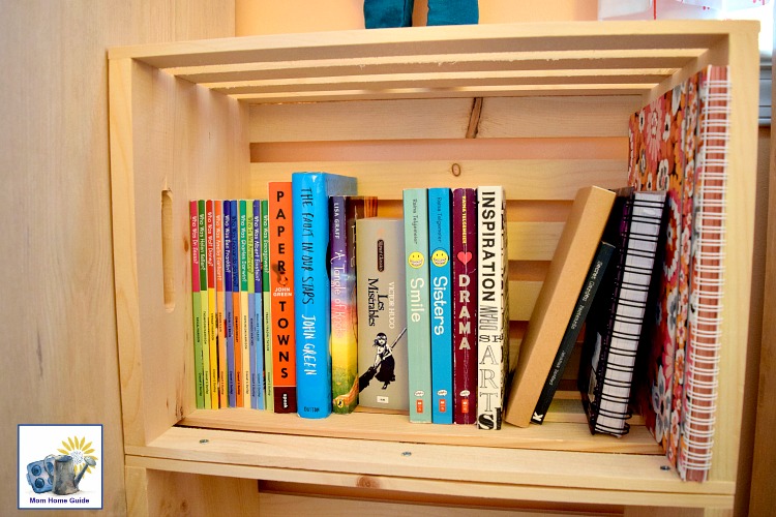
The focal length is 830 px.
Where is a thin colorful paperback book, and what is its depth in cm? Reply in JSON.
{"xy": [465, 304], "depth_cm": 67.2}
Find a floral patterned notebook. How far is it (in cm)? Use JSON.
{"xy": [668, 334], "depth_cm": 62.1}
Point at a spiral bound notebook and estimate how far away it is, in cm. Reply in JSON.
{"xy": [705, 277], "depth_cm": 57.6}
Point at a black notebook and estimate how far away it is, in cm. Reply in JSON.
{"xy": [620, 308], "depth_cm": 63.4}
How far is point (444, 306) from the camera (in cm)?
67.5
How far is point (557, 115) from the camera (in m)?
0.791
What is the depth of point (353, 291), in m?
0.706
